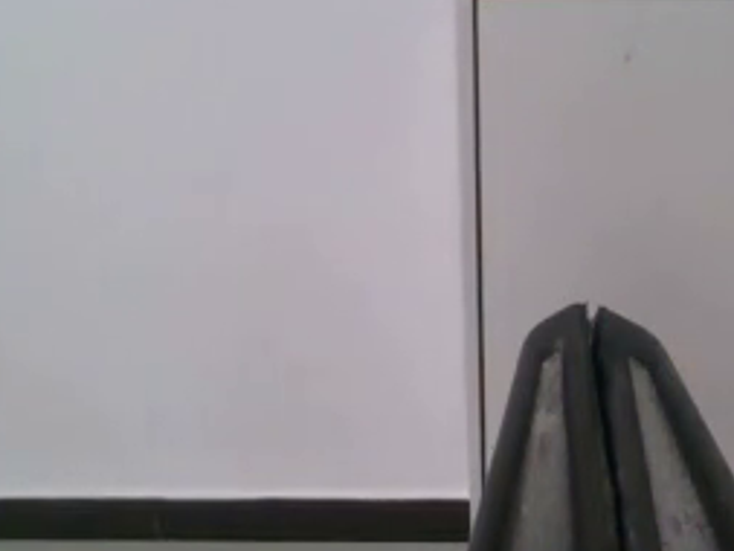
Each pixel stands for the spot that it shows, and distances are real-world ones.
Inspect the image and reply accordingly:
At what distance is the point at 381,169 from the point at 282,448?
378 millimetres

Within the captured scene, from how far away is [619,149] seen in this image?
543 mm

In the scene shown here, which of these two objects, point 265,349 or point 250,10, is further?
point 265,349

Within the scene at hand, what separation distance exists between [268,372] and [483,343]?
1.485 ft

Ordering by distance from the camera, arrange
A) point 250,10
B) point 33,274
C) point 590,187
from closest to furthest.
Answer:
point 590,187
point 250,10
point 33,274

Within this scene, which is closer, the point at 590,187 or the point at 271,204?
the point at 590,187

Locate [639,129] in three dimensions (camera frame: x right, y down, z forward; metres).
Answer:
(0.155, -0.083, 0.536)

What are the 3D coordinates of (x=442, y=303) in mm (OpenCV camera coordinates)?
(77, 28, 962)

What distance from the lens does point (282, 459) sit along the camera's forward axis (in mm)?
1107

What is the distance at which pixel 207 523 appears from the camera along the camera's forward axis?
116.3 centimetres

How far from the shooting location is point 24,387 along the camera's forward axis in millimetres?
1076

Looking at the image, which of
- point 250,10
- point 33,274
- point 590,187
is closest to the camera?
point 590,187

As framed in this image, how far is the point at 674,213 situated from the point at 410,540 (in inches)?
27.46

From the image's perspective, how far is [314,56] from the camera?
32.79 inches

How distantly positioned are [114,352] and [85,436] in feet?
0.445

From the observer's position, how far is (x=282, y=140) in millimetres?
879

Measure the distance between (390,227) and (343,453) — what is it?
0.308 metres

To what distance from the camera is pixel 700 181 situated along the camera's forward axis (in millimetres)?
550

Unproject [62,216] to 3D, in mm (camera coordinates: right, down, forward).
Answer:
(-279, -52, 948)

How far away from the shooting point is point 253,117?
870 millimetres

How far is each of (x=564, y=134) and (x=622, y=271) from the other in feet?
0.339

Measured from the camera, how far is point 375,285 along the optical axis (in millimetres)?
956

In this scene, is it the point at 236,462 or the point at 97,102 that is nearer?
the point at 97,102
